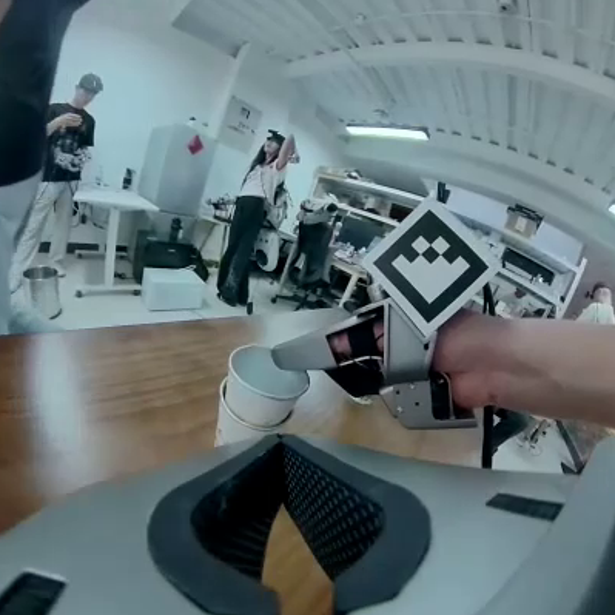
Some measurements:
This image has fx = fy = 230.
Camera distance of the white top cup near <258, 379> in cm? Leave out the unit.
22.1

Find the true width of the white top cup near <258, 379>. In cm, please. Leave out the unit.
6.0

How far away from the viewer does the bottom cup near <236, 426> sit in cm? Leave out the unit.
19.6

